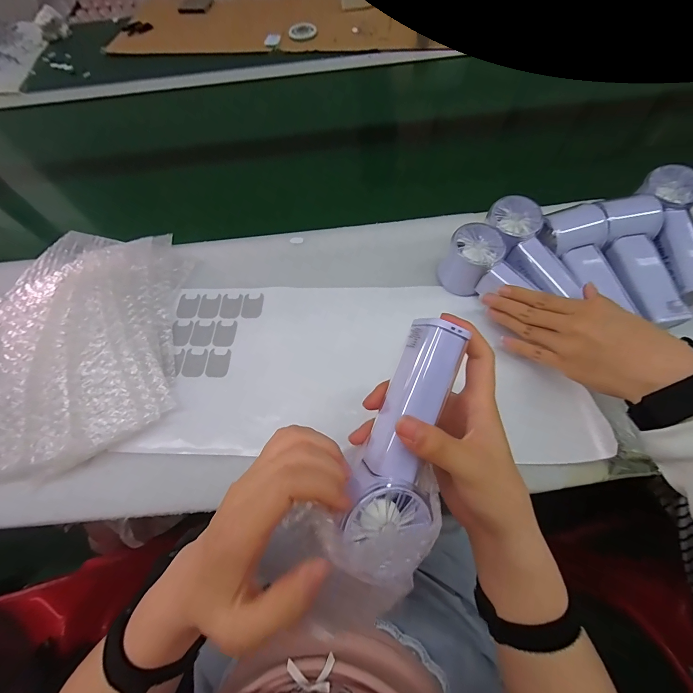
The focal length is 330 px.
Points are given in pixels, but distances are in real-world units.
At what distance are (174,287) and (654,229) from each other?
0.54 meters

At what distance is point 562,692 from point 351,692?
0.16m

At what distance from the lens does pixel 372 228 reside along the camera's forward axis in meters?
0.45

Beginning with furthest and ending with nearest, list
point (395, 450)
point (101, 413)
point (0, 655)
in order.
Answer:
1. point (0, 655)
2. point (101, 413)
3. point (395, 450)

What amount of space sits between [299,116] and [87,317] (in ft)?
1.87

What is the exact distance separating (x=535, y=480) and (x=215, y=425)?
1.028 ft

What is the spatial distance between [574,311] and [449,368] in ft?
0.52

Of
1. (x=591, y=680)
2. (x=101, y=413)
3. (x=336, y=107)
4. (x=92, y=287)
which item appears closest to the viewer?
(x=591, y=680)

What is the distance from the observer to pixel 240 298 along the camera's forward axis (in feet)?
1.31

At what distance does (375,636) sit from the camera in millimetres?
333

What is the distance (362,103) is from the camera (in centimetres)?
66.8

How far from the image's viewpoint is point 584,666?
22.7 centimetres

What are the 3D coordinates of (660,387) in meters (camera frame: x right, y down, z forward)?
(0.213, 0.028, 0.224)

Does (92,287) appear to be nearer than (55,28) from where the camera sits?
Yes

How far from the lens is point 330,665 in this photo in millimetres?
286

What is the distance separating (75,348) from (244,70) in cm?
65.1

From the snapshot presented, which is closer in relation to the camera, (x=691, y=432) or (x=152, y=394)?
(x=691, y=432)

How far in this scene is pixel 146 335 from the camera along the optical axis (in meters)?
0.36

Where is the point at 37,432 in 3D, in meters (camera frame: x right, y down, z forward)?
(-0.285, 0.079, 0.304)

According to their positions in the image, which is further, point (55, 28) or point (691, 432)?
point (55, 28)

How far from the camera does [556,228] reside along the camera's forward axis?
35.4 centimetres

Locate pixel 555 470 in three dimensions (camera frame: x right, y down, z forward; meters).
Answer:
(0.187, 0.111, 0.296)

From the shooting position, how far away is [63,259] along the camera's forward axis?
0.43 m
